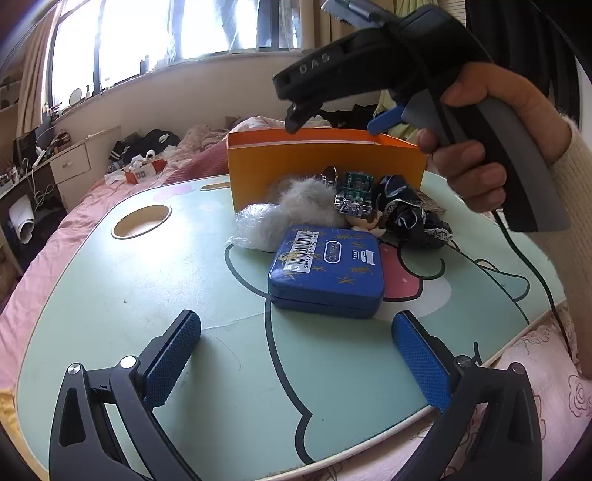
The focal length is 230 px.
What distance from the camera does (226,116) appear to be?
4.117 ft

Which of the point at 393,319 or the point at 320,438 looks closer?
the point at 320,438

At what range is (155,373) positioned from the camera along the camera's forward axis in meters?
0.063

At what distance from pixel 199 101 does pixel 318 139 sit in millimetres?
1277

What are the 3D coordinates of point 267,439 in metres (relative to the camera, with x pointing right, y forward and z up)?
(-0.010, 0.071, -0.082)

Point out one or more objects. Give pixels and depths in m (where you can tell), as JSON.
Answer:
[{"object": "blue tin", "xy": [328, 272], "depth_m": 0.129}, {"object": "black lace cloth", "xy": [411, 214]}, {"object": "bubble-wrap wad", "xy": [255, 224], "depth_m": 0.168}, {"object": "mint table", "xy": [129, 296], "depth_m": 0.130}, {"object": "green toy car", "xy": [353, 192]}, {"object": "white fluffy ball", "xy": [306, 201], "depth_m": 0.172}]

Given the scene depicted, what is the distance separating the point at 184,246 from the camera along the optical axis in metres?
0.179

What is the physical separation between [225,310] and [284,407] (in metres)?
0.067

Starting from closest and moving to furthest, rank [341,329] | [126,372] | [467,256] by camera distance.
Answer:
[126,372], [341,329], [467,256]

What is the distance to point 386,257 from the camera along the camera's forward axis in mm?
178

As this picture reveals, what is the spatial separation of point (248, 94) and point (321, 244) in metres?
1.462

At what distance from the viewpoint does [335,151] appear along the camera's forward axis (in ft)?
0.666

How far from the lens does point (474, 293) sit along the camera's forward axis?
0.141m

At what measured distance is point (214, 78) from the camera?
1081 mm

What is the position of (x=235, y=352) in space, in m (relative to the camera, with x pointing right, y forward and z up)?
(-0.029, 0.108, -0.055)

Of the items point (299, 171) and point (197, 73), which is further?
point (197, 73)

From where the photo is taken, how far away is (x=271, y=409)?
0.084 m

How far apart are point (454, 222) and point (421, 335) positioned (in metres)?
0.218
